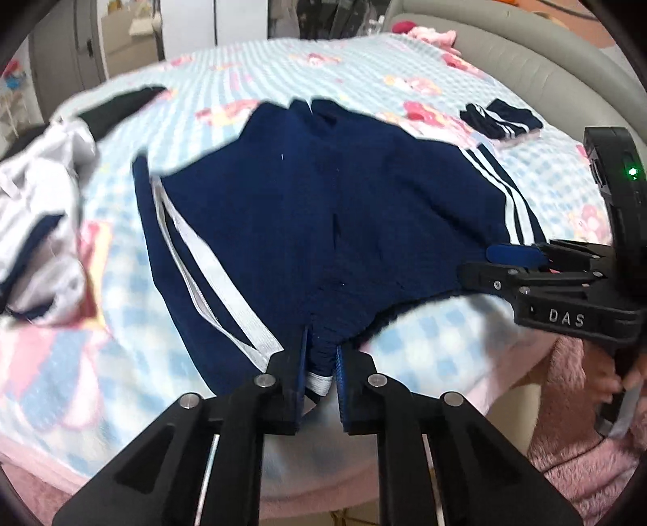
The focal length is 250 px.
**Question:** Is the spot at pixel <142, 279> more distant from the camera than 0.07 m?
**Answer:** Yes.

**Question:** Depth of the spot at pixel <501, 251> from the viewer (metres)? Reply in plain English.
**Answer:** The spot at pixel <501, 251> appears at a camera distance of 0.151 m.

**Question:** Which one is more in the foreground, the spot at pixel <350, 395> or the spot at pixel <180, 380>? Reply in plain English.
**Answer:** Of the spot at pixel <350, 395> and the spot at pixel <180, 380>, the camera is closer to the spot at pixel <350, 395>.

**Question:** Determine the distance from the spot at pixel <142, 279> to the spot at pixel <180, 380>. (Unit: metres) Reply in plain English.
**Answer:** distance from the spot at pixel <142, 279> to the spot at pixel <180, 380> is roughly 0.085 m

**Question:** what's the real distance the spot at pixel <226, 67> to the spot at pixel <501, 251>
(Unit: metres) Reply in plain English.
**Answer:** The 3D distance between the spot at pixel <226, 67> and the spot at pixel <501, 251> comes to 0.890 m.

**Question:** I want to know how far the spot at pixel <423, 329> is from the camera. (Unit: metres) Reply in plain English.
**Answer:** The distance between the lens and the spot at pixel <423, 329> is 0.141 m.

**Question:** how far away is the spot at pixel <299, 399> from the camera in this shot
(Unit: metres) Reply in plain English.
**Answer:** The spot at pixel <299, 399> has a depth from the camera of 0.072 m.

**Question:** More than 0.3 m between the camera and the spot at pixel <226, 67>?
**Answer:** Yes.

